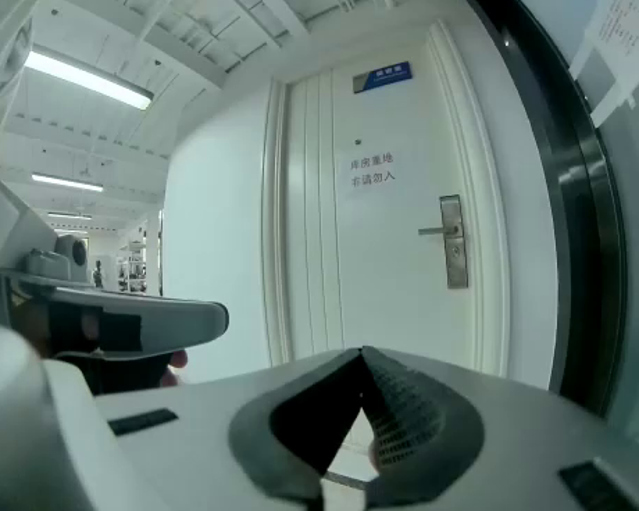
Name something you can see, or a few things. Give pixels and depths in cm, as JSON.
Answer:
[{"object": "lock plate", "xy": [450, 242], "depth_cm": 62.8}, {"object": "blue sign", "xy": [379, 75], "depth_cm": 77.9}]

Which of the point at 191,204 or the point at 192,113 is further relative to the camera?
the point at 192,113

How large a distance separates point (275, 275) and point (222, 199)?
2.067ft

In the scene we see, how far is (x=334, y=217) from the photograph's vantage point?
88.2 cm

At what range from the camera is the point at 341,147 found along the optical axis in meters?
0.877

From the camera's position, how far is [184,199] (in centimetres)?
154.7

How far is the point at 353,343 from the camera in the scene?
32.33 inches

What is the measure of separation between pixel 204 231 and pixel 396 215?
120.4 cm

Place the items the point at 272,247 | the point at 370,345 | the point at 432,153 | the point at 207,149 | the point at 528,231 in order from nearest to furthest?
the point at 528,231
the point at 432,153
the point at 370,345
the point at 272,247
the point at 207,149

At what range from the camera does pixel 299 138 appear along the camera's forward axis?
3.299 feet

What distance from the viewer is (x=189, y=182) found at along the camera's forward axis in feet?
4.993

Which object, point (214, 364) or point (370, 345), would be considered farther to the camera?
point (214, 364)

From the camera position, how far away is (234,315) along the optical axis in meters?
1.158

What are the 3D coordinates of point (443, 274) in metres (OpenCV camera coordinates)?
(0.428, 0.069, 0.643)

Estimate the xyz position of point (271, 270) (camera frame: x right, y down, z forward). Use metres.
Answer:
(-0.230, 0.070, 1.014)

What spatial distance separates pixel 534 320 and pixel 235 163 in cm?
161.9

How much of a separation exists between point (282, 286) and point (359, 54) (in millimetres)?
1249

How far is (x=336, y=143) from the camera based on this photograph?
2.917ft
